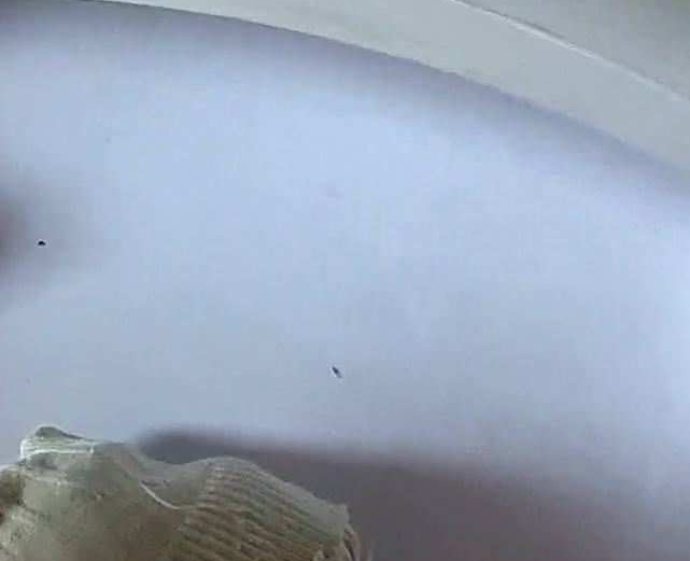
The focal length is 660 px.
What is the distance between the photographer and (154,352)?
0.543ft

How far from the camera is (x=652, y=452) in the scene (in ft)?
0.58

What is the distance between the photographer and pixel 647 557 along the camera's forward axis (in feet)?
0.55

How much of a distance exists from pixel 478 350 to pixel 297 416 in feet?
0.17

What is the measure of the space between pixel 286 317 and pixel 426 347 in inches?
1.51

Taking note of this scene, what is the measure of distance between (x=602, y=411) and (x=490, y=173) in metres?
0.08

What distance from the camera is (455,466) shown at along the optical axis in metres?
0.17

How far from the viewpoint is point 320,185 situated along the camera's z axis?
0.623 ft

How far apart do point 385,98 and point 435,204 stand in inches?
1.51

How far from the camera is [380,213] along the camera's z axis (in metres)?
0.19

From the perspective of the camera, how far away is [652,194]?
0.21 m

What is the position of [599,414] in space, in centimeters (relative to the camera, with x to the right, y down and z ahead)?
(7.4, 3.4, 17.9)

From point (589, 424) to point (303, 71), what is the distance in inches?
5.28

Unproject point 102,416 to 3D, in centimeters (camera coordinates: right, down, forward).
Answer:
(-6.1, 3.4, 15.8)

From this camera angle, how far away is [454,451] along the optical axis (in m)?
0.17

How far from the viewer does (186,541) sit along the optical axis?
10.9cm

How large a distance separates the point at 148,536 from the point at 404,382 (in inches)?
3.31

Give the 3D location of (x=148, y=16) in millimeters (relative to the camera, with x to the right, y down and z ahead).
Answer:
(-61, -92, 207)
